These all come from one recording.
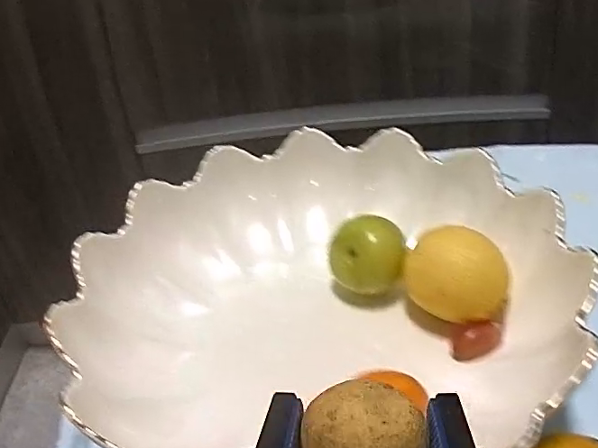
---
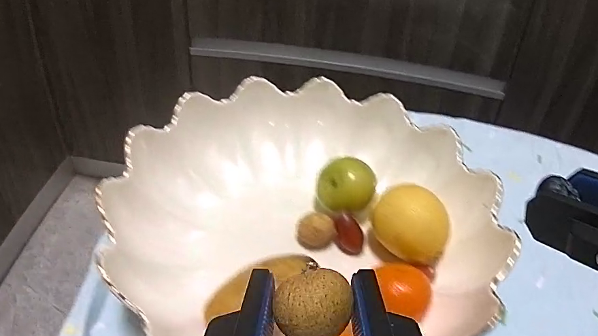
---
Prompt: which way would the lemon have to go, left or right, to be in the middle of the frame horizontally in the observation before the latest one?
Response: left

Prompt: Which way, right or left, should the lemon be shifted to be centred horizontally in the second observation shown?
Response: left

